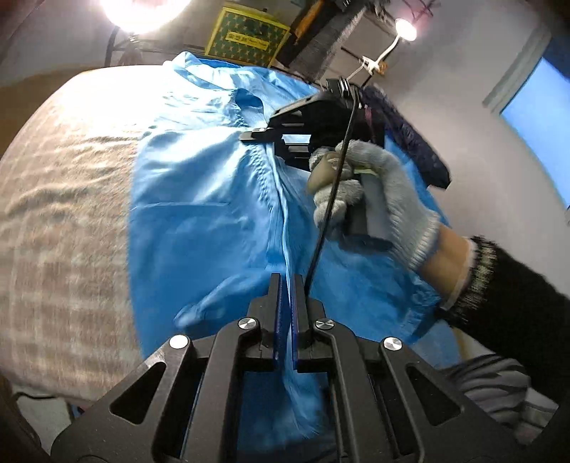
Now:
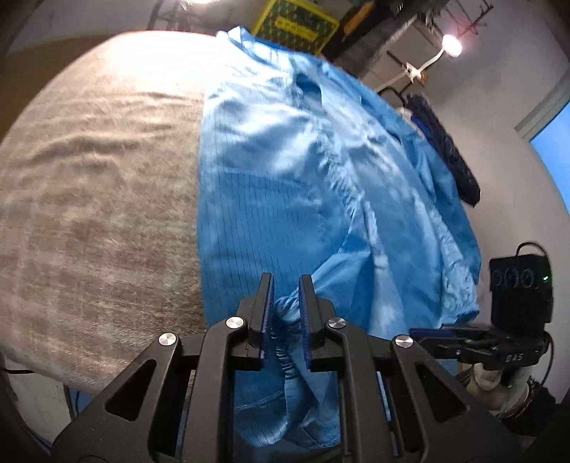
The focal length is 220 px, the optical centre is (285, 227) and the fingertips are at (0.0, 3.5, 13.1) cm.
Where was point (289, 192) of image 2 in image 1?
[213, 214]
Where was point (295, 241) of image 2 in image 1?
[216, 260]
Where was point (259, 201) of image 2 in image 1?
[180, 228]
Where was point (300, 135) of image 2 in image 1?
[234, 153]
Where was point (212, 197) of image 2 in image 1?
[135, 232]
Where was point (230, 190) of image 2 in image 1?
[150, 224]
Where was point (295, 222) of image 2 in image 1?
[218, 242]
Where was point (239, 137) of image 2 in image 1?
[169, 169]
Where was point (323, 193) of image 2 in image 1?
[250, 209]
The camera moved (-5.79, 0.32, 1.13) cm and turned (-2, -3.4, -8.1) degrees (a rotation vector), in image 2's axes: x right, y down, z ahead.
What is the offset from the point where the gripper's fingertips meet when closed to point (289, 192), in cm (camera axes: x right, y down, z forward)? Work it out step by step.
Match in image 1: (213, 214)
Lens distortion: small
Corrected for the turn = (213, 214) rotated by (2, 3.4, 8.1) degrees = (230, 198)
Disparity in x = 230 - 289 = -59 px
Pixels from centre = 230 - 285 = -55 px
Depth = (focal length * move right - pixels from centre * move ahead) / disparity = (220 * (-5.79) - (-55) * 1.13) / (-59) = (-1273.8 - (-62.15)) / (-59) = -1211.65 / (-59) = 20.5 cm
Right of the camera = (x - centre x) * depth / focal length = (289 - 285) * 20.5 / 220 = 0.4 cm
Down from the camera = (y - centre y) * depth / focal length = (192 - 227) * 20.5 / 220 = -3.3 cm
From the fingertips = (right, down, depth) - fingertips = (0.4, -3.3, 20.5) - (0.0, 3.5, 13.1) = (0.4, -6.8, 7.4) cm
Between the fingers? no
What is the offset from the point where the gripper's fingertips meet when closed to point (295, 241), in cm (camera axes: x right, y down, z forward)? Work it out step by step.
Match in image 1: (216, 260)
Lens distortion: small
Corrected for the turn = (216, 260) rotated by (2, 3.4, 8.1) degrees = (227, 243)
Disparity in x = 227 - 295 = -68 px
Pixels from centre = 227 - 285 = -58 px
Depth = (focal length * move right - pixels from centre * move ahead) / disparity = (220 * (-5.79) - (-58) * 1.13) / (-68) = (-1273.8 - (-65.54)) / (-68) = -1208.26 / (-68) = 17.8 cm
Right of the camera = (x - centre x) * depth / focal length = (295 - 285) * 17.8 / 220 = 0.8 cm
Down from the camera = (y - centre y) * depth / focal length = (241 - 227) * 17.8 / 220 = 1.1 cm
From the fingertips = (right, down, depth) - fingertips = (0.8, 1.1, 17.8) - (0.0, 3.5, 13.1) = (0.8, -2.4, 4.7) cm
Between the fingers? no
